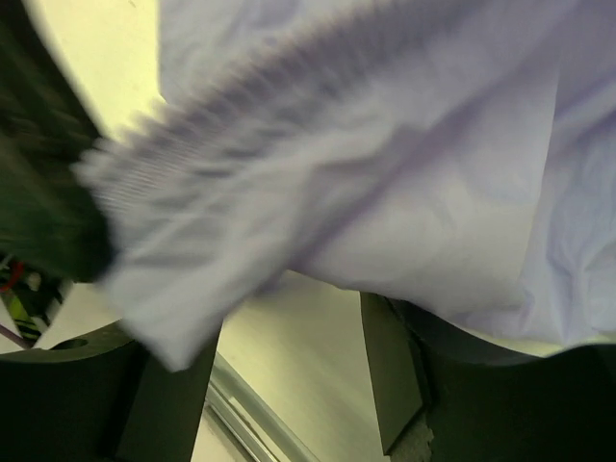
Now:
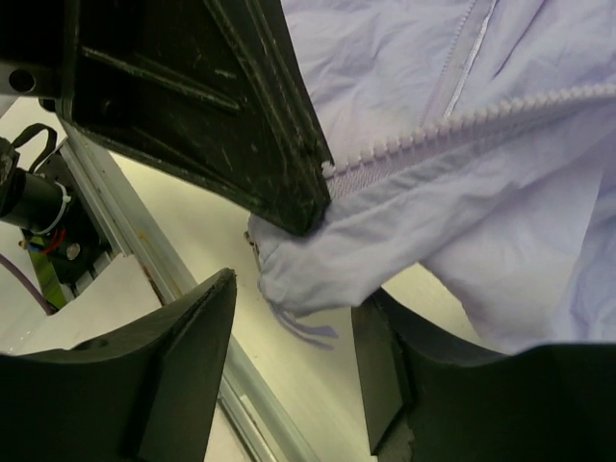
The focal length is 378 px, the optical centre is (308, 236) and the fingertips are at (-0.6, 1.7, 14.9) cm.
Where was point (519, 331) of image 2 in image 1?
[479, 308]
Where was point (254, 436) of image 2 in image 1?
[250, 438]
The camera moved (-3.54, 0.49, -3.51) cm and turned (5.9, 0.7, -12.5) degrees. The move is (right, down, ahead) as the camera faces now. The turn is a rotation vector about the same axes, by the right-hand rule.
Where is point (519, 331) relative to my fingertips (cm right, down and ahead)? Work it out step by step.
Match in image 1: (479, 308)
Lens distortion: small
Corrected for the turn = (479, 308) rotated by (-5.9, -0.7, 12.5) degrees = (454, 385)
Parallax in x = 454 - 519 = -65 px
Pixels from centre = 454 - 308 = 146 px
Depth = (focal length * move right - pixels from centre * move ahead) / parallax = (378 * (-3.54) - 146 * (-3.51)) / (-65) = (-1338.12 - (-512.46)) / (-65) = -825.66 / (-65) = 12.7 cm
Right of the camera = (x - centre x) * depth / focal length = (519 - 308) * 12.7 / 378 = 7.1 cm
Down from the camera = (y - centre y) * depth / focal length = (331 - 236) * 12.7 / 378 = 3.2 cm
From the fingertips = (right, down, depth) - fingertips = (7.1, 3.2, 12.7) - (-0.6, 1.7, 14.9) = (7.7, 1.5, -2.2) cm
Between the fingers? no
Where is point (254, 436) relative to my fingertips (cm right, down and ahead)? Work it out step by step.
Match in image 1: (250, 438)
Lens distortion: small
Corrected for the turn = (250, 438) rotated by (-5.9, -0.7, 12.5) degrees = (192, 472)
Parallax in x = 192 - 254 = -62 px
Pixels from centre = 192 - 308 = -116 px
Depth = (focal length * move right - pixels from centre * move ahead) / parallax = (378 * (-3.54) - (-116) * (-3.51)) / (-62) = (-1338.12 - 407.16) / (-62) = -1745.28 / (-62) = 28.1 cm
Right of the camera = (x - centre x) * depth / focal length = (254 - 308) * 28.1 / 378 = -4.0 cm
Down from the camera = (y - centre y) * depth / focal length = (436 - 236) * 28.1 / 378 = 14.9 cm
From the fingertips = (right, down, depth) - fingertips = (-4.0, 14.9, 28.1) - (-0.6, 1.7, 14.9) = (-3.4, 13.2, 13.2) cm
Between the fingers? no
